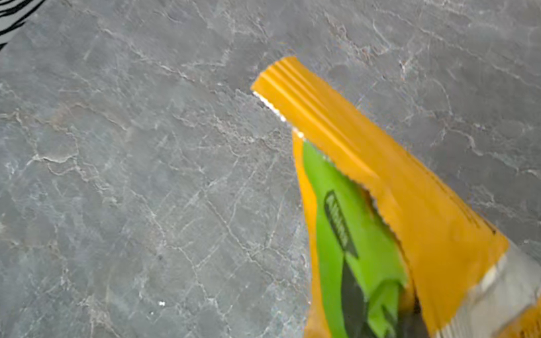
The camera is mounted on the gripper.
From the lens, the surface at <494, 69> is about 0.223 m away.
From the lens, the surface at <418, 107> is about 0.243 m away.
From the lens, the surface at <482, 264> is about 0.103 m away.
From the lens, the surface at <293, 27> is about 0.296 m away.
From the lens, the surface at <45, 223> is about 0.368 m away.
